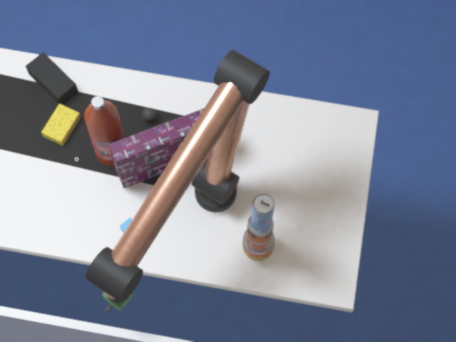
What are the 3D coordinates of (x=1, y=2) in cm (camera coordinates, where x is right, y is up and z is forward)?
(-95.5, 71.1, 368.1)

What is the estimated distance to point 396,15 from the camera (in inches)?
144.66

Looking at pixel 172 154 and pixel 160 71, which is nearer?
pixel 172 154

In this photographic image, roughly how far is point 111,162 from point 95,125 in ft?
0.73

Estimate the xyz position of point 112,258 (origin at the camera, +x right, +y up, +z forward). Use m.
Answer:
(-0.259, -0.197, 1.953)

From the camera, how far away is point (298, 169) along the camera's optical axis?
2.46 meters

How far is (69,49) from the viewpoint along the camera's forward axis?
3.60 m

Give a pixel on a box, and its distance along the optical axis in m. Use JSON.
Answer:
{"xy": [149, 149], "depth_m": 2.272}

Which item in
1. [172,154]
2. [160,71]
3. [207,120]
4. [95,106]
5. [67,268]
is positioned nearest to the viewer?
[207,120]

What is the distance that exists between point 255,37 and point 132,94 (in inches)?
47.30

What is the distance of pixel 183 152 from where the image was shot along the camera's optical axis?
6.431 ft

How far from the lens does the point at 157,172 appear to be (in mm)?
2424

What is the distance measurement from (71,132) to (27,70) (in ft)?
0.77

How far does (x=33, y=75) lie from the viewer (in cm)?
251.8

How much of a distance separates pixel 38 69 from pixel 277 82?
1.28 m

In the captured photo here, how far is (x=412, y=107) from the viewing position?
11.516 feet

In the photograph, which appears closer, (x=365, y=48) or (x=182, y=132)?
(x=182, y=132)

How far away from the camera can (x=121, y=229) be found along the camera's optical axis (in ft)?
7.75
